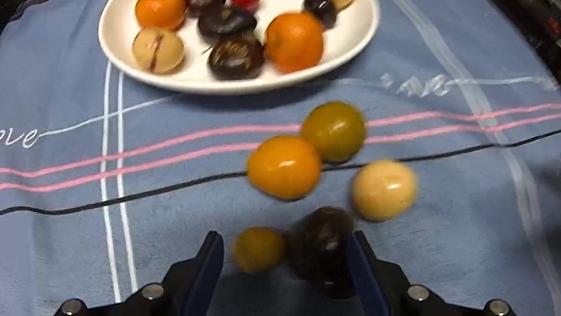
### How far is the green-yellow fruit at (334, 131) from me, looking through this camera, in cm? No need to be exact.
17 cm

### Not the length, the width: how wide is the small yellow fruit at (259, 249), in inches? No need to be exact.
1 in

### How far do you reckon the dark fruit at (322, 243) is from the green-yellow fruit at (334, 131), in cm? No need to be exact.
7 cm

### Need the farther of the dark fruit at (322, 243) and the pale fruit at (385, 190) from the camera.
the pale fruit

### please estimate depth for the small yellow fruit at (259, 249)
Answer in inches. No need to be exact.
6 in

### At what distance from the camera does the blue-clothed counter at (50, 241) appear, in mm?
143 mm

